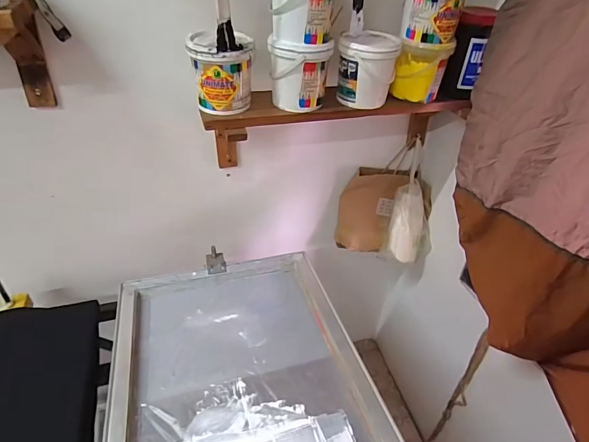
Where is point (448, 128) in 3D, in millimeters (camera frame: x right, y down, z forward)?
(406, -245, 1035)

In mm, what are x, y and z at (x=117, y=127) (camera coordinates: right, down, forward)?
(-409, -217, 906)

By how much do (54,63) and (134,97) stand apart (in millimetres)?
160

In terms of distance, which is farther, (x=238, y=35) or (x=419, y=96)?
(x=419, y=96)

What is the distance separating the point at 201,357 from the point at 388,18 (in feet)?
2.814

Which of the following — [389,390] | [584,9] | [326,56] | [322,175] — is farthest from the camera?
[389,390]

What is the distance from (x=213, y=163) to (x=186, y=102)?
16.1 centimetres

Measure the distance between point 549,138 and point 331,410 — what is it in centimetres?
56.5

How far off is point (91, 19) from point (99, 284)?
0.688 m

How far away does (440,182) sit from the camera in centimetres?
112.1

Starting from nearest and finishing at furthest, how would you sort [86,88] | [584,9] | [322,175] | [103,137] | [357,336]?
[584,9] < [86,88] < [103,137] < [322,175] < [357,336]

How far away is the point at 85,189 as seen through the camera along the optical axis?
1.006 metres

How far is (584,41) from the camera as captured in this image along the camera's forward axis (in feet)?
1.696

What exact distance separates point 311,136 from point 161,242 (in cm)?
51.4

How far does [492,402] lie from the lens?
1.034 meters

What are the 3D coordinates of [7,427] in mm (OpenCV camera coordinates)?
(-590, 424, 804)

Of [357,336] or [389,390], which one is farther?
[357,336]

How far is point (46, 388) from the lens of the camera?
0.907m

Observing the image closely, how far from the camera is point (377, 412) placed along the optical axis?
2.207 feet

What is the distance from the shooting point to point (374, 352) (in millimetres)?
1666

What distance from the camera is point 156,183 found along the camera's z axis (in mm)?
1026

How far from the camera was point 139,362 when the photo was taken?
77.1 centimetres

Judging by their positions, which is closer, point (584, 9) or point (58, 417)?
point (584, 9)
